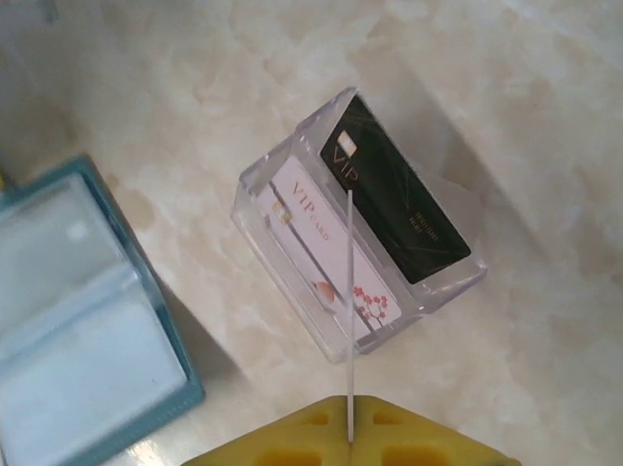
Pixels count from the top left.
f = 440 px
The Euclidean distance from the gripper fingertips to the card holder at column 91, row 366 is 7.5 inches.
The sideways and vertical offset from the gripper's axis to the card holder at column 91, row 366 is 5.3 inches to the left and 3.1 inches down.
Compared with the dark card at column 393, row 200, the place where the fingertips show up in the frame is lower.
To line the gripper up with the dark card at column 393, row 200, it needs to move 0.8 inches to the right.
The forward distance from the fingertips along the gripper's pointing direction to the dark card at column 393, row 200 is 5.0 inches.
